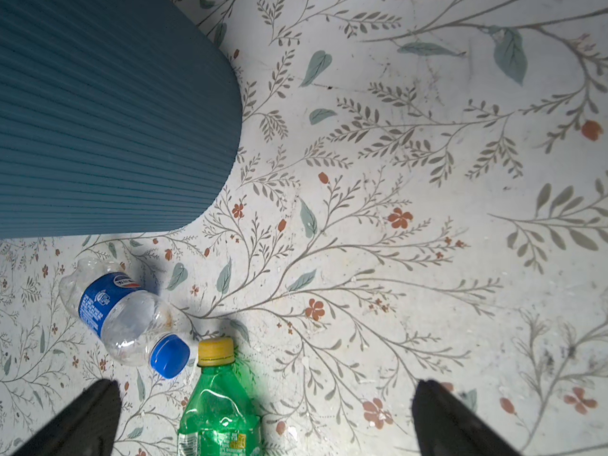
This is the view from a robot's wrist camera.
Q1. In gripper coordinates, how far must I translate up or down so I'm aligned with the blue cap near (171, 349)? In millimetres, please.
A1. 127 millimetres down.

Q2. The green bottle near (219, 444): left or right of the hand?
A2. Left.

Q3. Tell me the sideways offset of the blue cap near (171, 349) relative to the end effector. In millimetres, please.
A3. 78 millimetres to the left.

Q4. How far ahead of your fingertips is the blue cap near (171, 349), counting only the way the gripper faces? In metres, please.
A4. 0.131 metres.

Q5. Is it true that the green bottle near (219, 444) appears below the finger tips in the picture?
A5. Yes.

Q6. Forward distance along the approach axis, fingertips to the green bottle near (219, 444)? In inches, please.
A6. 3.4 inches.

